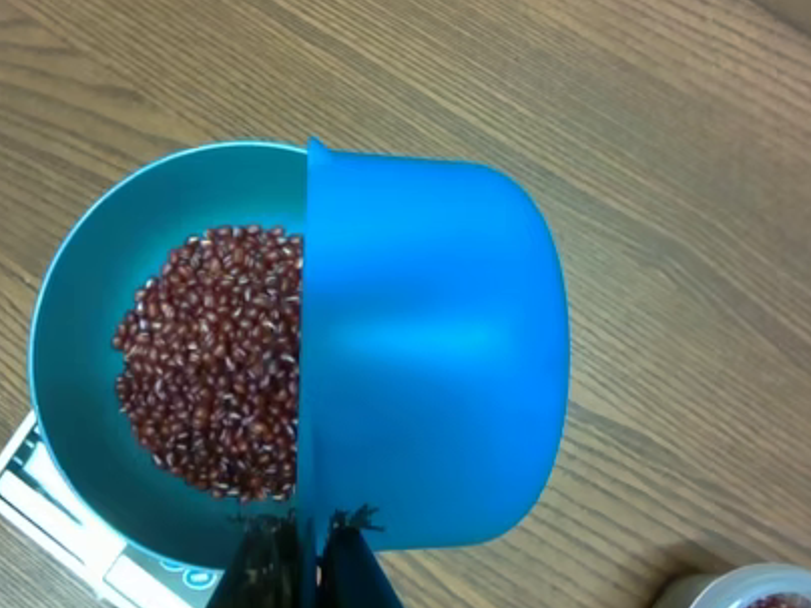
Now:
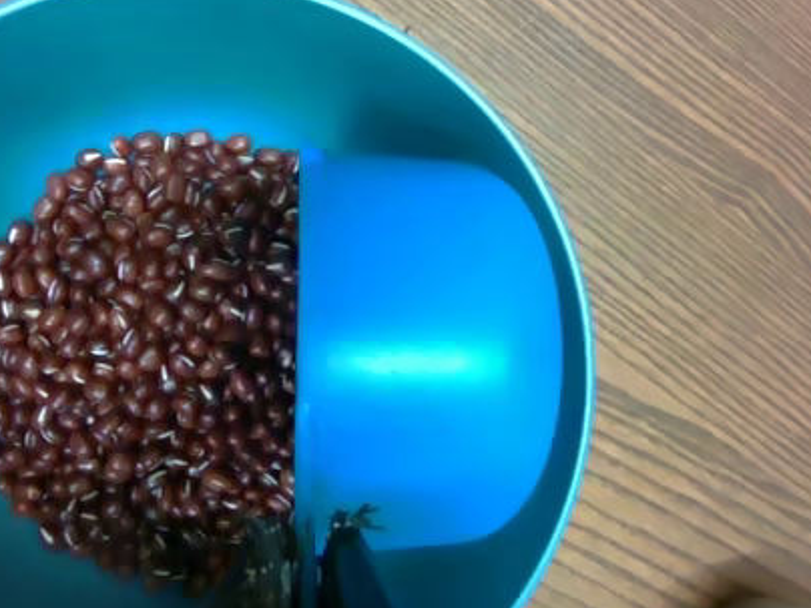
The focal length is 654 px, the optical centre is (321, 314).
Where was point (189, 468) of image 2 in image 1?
[242, 420]
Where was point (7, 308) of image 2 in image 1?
[142, 323]
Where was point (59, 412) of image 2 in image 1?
[168, 382]
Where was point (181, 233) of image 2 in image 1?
[241, 281]
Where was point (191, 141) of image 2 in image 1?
[249, 230]
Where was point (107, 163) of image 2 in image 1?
[201, 243]
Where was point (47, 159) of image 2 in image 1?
[169, 241]
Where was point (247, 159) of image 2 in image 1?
[282, 240]
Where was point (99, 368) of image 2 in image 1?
[192, 357]
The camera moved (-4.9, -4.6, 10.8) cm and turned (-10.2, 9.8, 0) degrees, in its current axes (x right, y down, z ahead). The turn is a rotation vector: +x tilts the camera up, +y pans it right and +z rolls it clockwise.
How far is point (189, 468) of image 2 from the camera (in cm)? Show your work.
In image 1: (242, 420)
Lens distortion: small
Corrected for the turn = (242, 420) rotated by (10.2, -9.8, 0) degrees = (126, 304)
Shift in y = 304 − 468 = -164 px
Pixels from centre = 304 − 314 = -10 px
Depth = (focal length × move down − pixels from centre × move ahead) / shift = (654 × (-4.6) − (-10) × 10.8) / (-164) = (-3008.4 − (-108)) / (-164) = -2900.4 / (-164) = 17.7 cm
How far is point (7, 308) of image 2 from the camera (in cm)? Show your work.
In image 1: (142, 323)
Lens distortion: small
Corrected for the turn = (142, 323) rotated by (10.2, -9.8, 0) degrees = (11, 202)
Shift in y = 202 − 308 = -106 px
Pixels from centre = 202 − 314 = -112 px
Depth = (focal length × move down − pixels from centre × move ahead) / shift = (654 × (-4.6) − (-112) × 10.8) / (-106) = (-3008.4 − (-1209.6)) / (-106) = -1798.8 / (-106) = 17.0 cm
